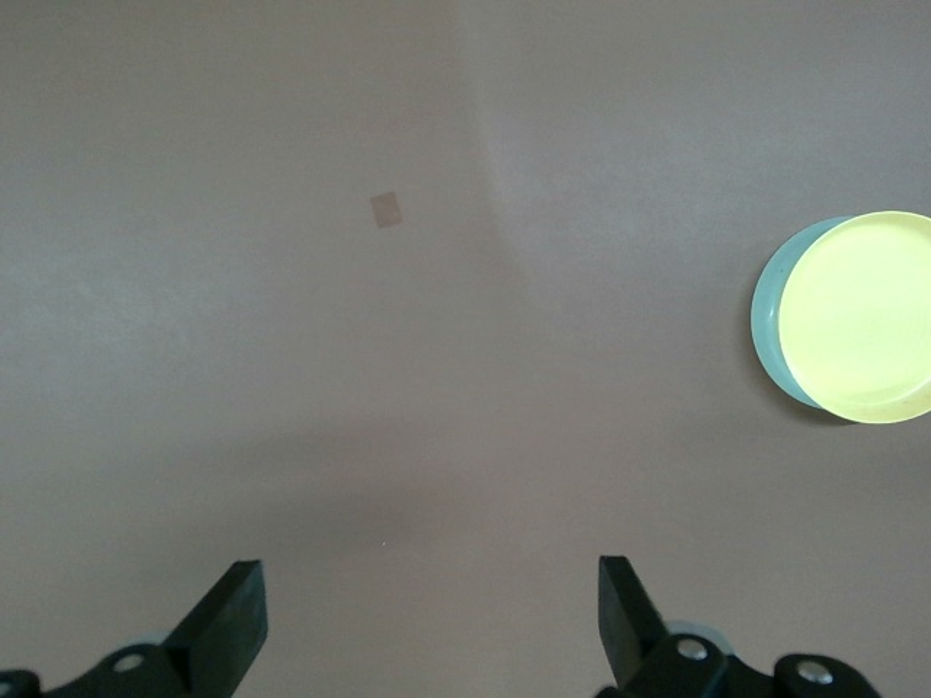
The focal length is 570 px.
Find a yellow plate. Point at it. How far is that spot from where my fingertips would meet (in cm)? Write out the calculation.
Where the fingertips would meet: pixel (434, 568), depth ≈ 16.4 cm
Yellow plate: pixel (854, 309), depth ≈ 51.3 cm
Forward = object depth - fingertip depth = 51.3 - 16.4 = 34.9 cm
Right of the fingertips ≈ 36.3 cm
Down from the fingertips ≈ -10.5 cm
Distance = √(forward² + right² + down²) = √(34.9² + 36.3² + (-10.5)²) = 51.4 cm
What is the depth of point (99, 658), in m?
0.565
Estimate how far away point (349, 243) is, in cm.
52.3
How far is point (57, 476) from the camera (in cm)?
54.8
